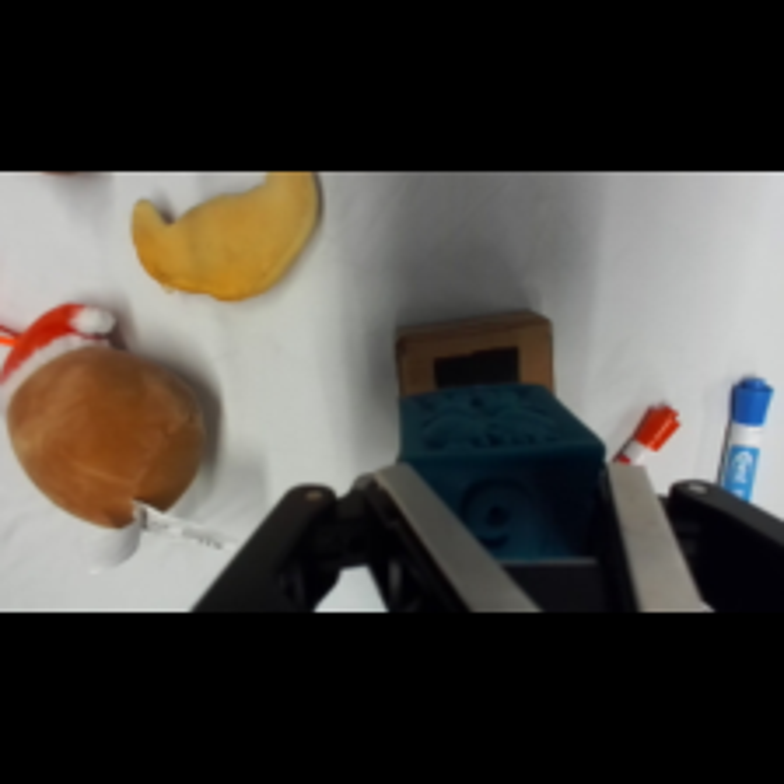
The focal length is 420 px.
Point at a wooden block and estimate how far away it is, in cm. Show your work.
Position in the image: (495, 348)
Opposite edges: (397, 355), (551, 351)
Apparent size = √((551 - 397)² + (355 - 351)²) = 154 px
Real size ≈ 8.4 cm
Distance = focal length × real size / apparent size = 420 × 8.4 / 154 = 22.9 cm
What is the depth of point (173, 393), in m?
0.24
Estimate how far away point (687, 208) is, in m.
0.25
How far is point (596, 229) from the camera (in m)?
0.25
